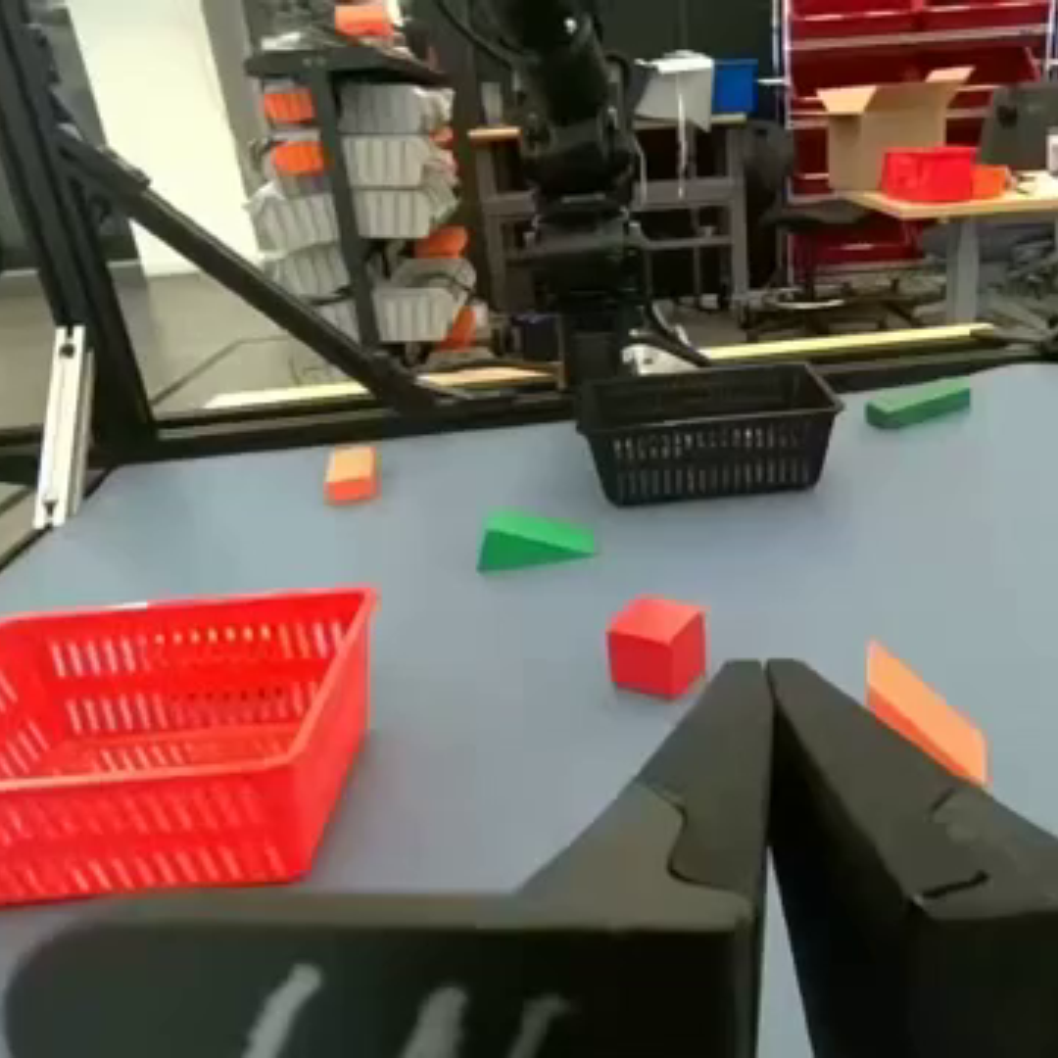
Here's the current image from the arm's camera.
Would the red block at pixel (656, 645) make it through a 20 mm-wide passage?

no

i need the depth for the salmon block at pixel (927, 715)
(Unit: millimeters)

329 mm

